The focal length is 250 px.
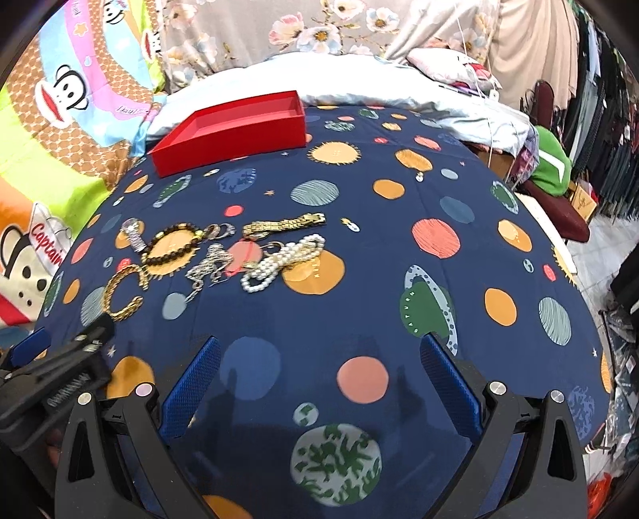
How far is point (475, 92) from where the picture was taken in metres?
0.734

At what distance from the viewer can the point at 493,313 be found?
15.6 centimetres

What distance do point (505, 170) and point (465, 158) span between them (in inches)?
19.85

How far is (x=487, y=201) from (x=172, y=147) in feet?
1.413

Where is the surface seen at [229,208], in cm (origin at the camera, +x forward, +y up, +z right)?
(24.7, 6.5, -9.8)

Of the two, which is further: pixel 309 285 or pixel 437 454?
pixel 309 285

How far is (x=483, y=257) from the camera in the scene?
0.190m

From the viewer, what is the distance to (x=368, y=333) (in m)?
0.156

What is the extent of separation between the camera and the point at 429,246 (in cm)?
20.1

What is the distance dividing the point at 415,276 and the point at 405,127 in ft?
1.157

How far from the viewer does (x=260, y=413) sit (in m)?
0.126

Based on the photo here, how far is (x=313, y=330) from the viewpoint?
0.524 ft

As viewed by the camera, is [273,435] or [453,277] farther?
[453,277]

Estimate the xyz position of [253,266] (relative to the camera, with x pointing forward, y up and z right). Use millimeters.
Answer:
(195, 2, -55)

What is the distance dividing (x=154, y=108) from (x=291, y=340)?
2.696 feet

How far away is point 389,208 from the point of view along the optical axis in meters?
0.233

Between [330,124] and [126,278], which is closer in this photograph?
[126,278]
